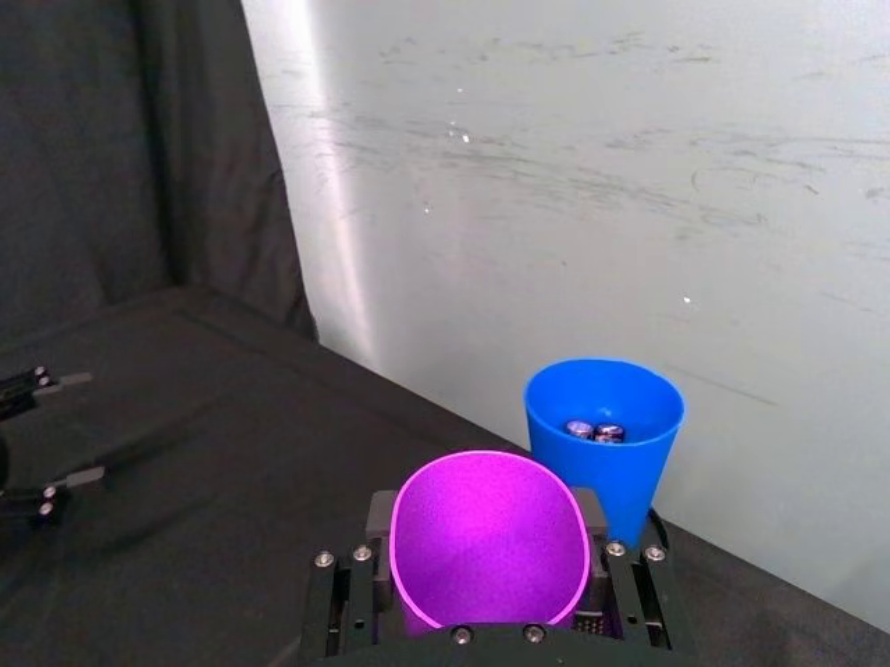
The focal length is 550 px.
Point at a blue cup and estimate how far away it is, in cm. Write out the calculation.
Location: (626, 480)
Edge pixels: (527, 419), (663, 467)
Size in the image = √((663 − 527)² + (467 − 419)²) = 144 px
Physical size ≈ 5.4 cm
Distance from the camera = focal length × physical size ÷ size in the image = 550 × 5.4 ÷ 144 = 20.6 cm
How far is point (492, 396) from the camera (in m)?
0.901
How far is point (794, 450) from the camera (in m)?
0.575
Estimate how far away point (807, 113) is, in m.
0.454
